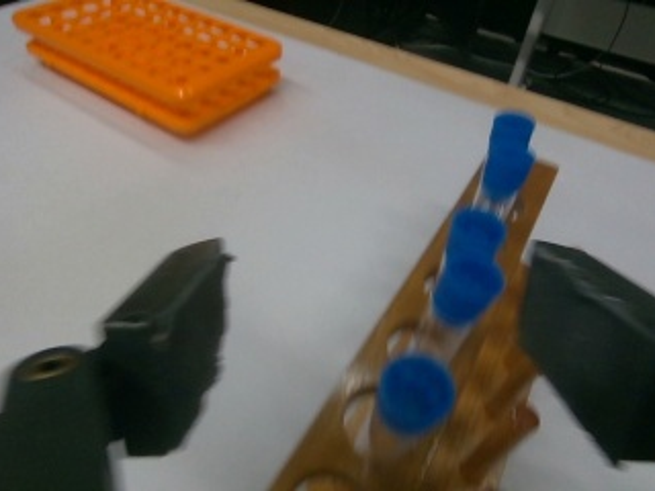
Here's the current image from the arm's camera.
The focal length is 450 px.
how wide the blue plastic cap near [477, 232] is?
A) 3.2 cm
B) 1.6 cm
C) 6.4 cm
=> B
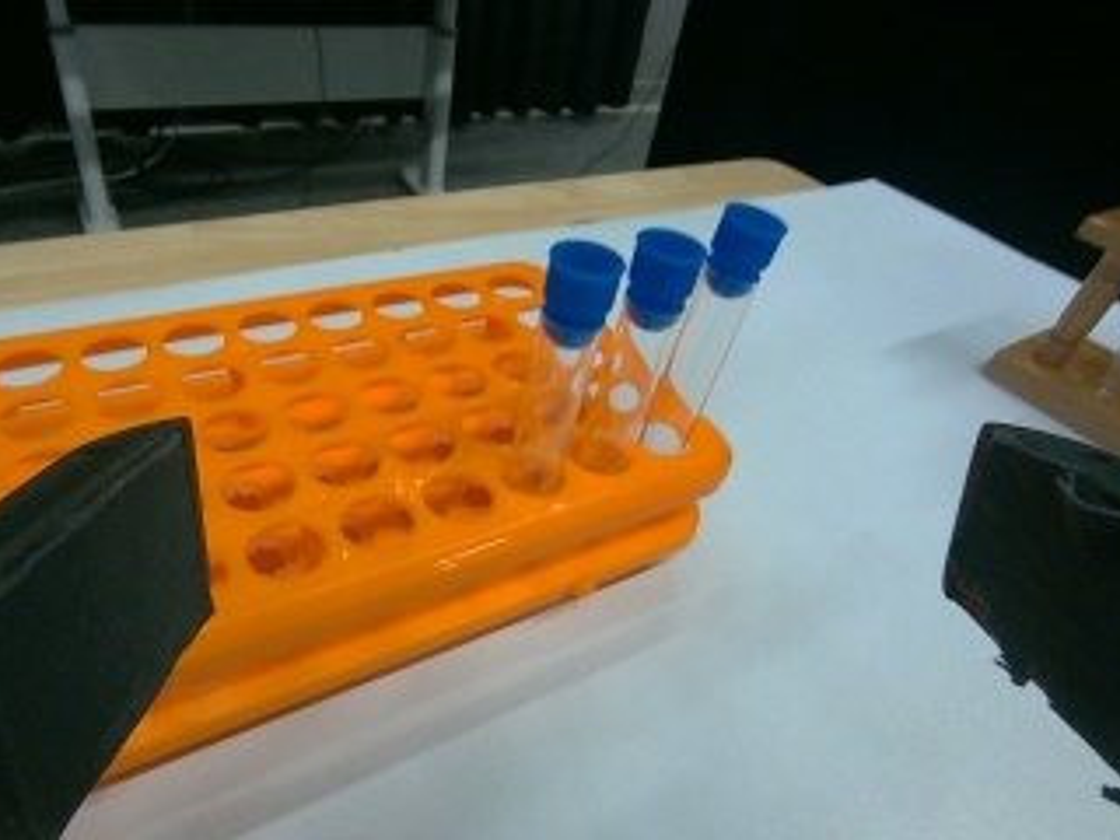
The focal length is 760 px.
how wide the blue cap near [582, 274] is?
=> 1.4 cm.
